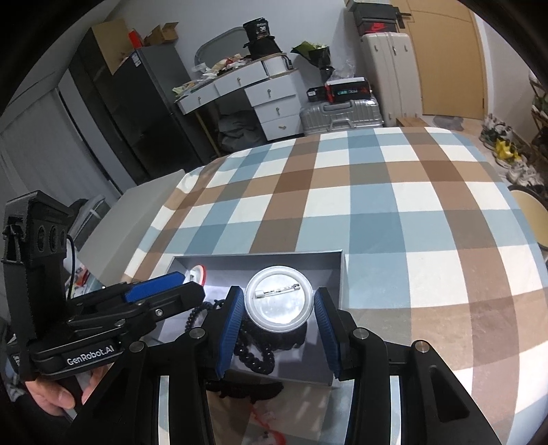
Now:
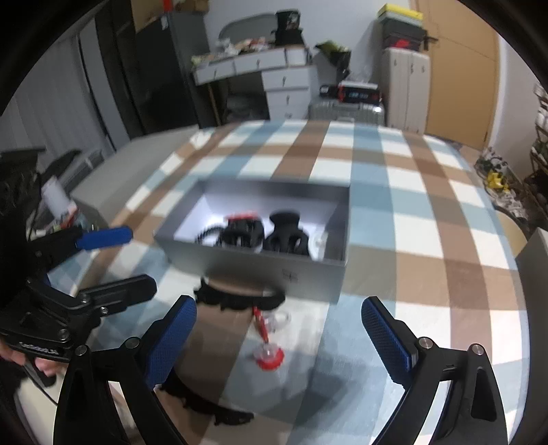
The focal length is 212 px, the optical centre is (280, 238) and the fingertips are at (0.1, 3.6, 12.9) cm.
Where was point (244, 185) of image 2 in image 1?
[222, 260]
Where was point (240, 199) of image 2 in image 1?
[221, 272]
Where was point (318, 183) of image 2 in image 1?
[305, 251]
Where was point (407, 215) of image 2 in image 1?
[423, 250]
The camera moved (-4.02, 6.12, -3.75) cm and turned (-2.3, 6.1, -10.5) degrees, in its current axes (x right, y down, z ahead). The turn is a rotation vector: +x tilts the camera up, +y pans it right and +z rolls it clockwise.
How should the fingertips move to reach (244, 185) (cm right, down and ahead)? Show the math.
Same point in image 1: (222, 260)
Lens distortion: small
With the camera's turn undone = (222, 260) rotated by (2.3, -6.1, 10.5) degrees = (195, 239)
Shift in y = 239 - 185 = 54 px
Pixels from centre = 239 - 238 = 1 px
Depth = (focal length * move down - pixels from centre * move ahead) / shift = (212 * 6.12 - 1 * (-3.75)) / 54 = (1297.44 - (-3.75)) / 54 = 1301.19 / 54 = 24.1 cm
Right of the camera: about -4.2 cm
Down from the camera: about -6.2 cm
From the fingertips = (right, down, depth) - fingertips = (-4.2, -6.2, 24.1) - (0.1, 3.6, 12.9) = (-4.3, -9.8, 11.2) cm
Between the fingers? no
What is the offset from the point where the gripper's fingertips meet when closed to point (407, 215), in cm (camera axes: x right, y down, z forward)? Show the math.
Same point in image 1: (423, 250)
Lens distortion: too large to triangulate
Estimated depth: about 24.1 cm
Right of the camera: about 16.7 cm
Down from the camera: about -2.9 cm
From the fingertips = (right, down, depth) - fingertips = (16.7, -2.9, 24.1) - (0.1, 3.6, 12.9) = (16.6, -6.5, 11.2) cm
Between the fingers? no
